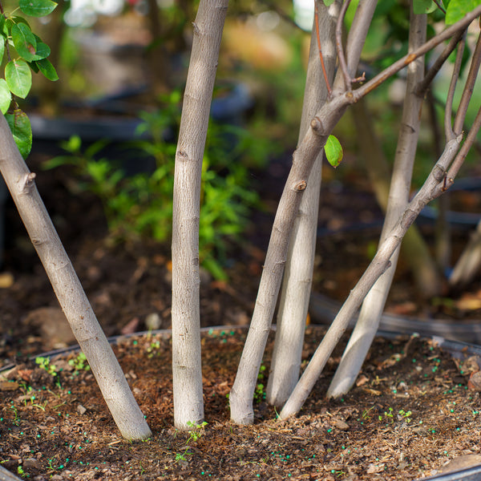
What's the z-distance of the green shrub in background at <155, 187> from the camera? Roughly is fine. -> 62 in
How much does the seedling at <260, 386> measure along its longest side? Roughly is fine. -> 2 in
Please estimate the real-world length of the green leaf at <21, 131>, taking its longest visible dimension. Roughly is fine. -> 2 in
Depth estimate for the thin branch at <452, 90>, please. Roughly is fine. -> 34 in
